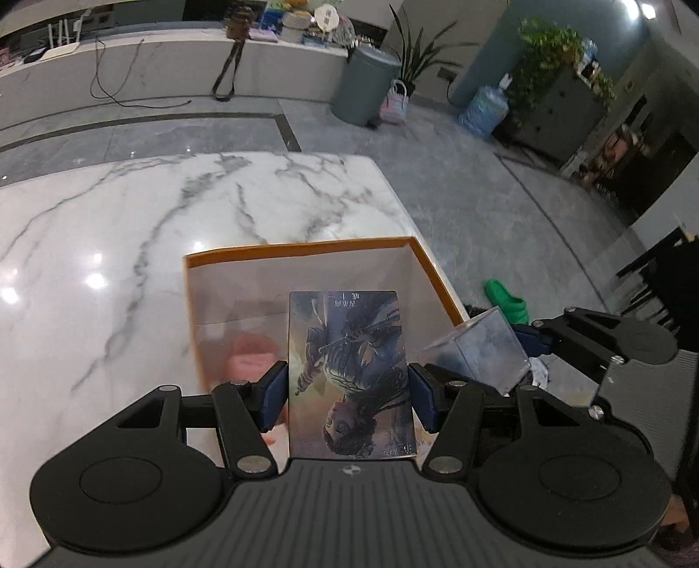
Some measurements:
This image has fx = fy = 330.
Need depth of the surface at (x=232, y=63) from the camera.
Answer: 119 cm
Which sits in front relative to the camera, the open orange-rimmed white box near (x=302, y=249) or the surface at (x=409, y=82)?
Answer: the open orange-rimmed white box near (x=302, y=249)
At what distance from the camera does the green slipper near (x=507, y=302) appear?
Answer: 107 cm
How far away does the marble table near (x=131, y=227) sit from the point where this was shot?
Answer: 33 cm
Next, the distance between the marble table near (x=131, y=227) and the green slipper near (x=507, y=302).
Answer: 111 cm
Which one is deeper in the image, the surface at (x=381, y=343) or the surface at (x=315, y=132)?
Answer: the surface at (x=315, y=132)
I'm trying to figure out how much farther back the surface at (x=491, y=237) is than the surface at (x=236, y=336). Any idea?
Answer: 110 cm
